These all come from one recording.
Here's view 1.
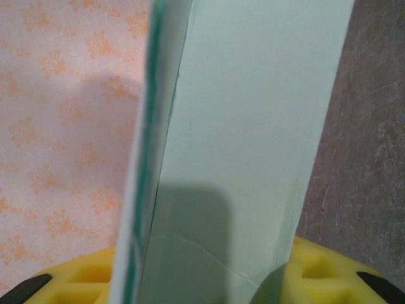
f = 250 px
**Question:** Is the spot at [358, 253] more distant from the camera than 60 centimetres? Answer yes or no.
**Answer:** No.

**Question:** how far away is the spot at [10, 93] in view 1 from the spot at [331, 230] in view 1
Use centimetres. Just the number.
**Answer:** 54.9

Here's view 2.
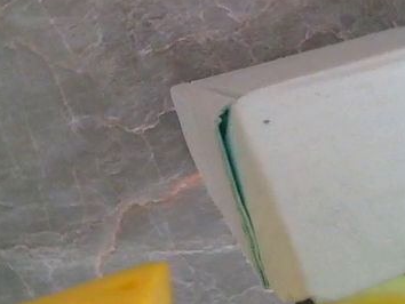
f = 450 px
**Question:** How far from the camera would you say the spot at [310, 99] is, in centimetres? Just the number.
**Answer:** 7.0

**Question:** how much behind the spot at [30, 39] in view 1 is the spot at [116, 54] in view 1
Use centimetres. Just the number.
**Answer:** 8.1

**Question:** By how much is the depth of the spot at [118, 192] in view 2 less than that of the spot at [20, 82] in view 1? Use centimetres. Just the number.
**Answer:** 21.5

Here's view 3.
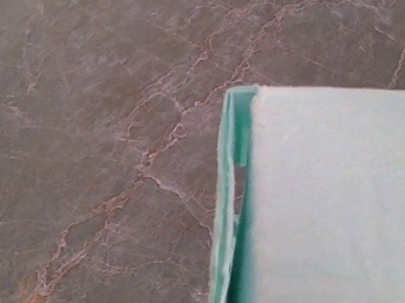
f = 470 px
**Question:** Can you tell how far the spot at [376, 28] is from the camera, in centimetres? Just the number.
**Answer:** 23.0

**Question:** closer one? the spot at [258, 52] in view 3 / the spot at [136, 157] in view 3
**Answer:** spot at [136, 157] in view 3

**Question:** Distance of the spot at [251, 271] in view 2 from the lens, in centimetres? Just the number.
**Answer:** 21.3

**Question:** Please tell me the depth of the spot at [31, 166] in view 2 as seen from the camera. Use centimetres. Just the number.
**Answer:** 18.4

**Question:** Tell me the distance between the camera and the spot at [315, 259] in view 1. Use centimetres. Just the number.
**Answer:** 7.0

